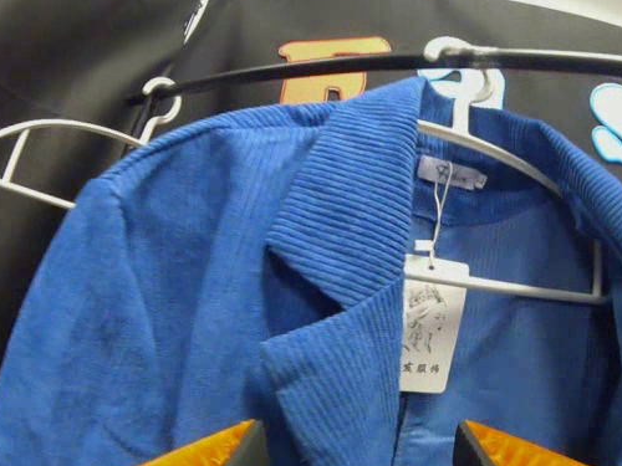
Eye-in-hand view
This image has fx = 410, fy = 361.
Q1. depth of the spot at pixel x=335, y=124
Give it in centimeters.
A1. 19.5 cm

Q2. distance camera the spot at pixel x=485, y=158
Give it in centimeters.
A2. 22.2 cm

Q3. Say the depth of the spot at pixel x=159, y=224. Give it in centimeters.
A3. 17.3 cm

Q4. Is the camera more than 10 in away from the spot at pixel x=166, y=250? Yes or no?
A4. No

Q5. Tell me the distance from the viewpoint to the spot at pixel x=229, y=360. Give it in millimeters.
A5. 162 mm

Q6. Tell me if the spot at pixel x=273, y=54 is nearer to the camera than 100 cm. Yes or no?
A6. Yes

